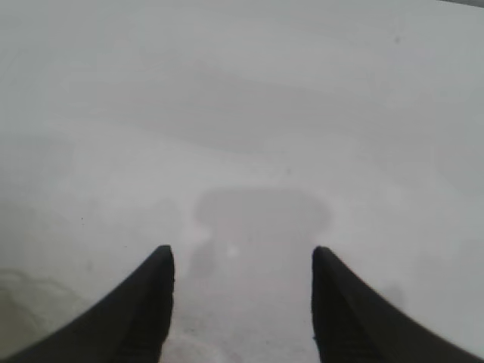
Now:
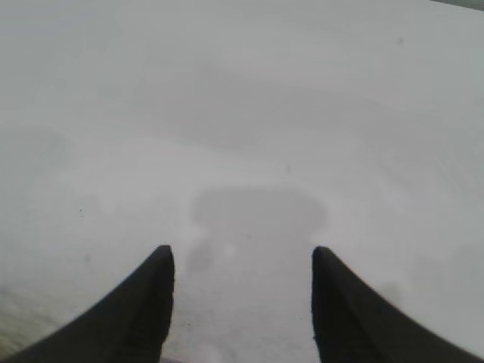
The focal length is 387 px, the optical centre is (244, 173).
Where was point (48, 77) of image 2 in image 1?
[48, 82]
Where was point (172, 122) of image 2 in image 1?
[171, 124]
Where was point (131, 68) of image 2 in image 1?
[130, 71]
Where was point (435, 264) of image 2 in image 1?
[439, 264]
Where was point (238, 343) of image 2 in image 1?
[241, 346]
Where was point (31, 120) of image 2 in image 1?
[31, 125]
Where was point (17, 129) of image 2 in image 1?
[17, 134]
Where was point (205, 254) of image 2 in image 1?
[206, 257]
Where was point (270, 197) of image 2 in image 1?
[271, 199]
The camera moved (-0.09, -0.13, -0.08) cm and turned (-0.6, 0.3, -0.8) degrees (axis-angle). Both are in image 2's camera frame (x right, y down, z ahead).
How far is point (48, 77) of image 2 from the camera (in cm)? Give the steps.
In image 1: (48, 82)
Lens distortion: small
With the camera's turn undone = (48, 82) rotated by (0.6, -0.3, 0.8) degrees = (46, 75)
Parallax in x = 46 - 48 = -2 px, too small to triangulate
Estimated depth ≈ 24.1 cm
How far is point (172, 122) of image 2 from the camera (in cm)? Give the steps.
In image 1: (171, 124)
Lens distortion: small
With the camera's turn undone = (171, 124) rotated by (0.6, -0.3, 0.8) degrees = (170, 119)
Parallax in y = 119 - 122 = -3 px, too small to triangulate
Estimated depth ≈ 23.1 cm
